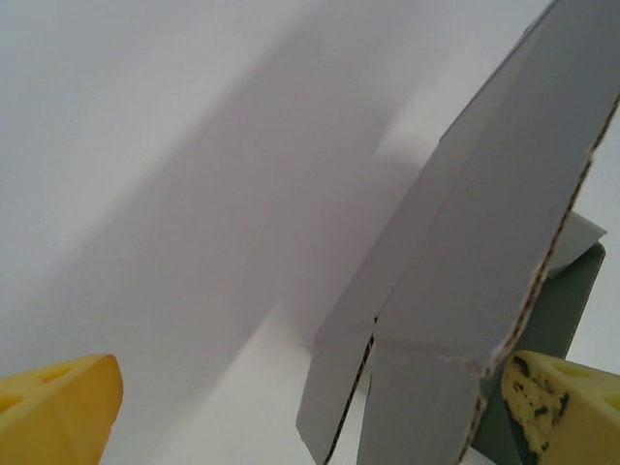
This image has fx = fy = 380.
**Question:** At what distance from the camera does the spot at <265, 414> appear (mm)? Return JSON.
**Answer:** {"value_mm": 208}

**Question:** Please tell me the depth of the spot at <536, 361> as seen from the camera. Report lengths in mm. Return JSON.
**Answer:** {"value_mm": 82}

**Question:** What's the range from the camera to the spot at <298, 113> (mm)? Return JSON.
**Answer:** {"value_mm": 271}

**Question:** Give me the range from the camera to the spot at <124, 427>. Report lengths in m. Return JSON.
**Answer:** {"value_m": 0.198}

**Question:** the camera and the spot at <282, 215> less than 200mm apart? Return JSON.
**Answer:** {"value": false}

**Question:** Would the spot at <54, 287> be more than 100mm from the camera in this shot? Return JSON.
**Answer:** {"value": true}

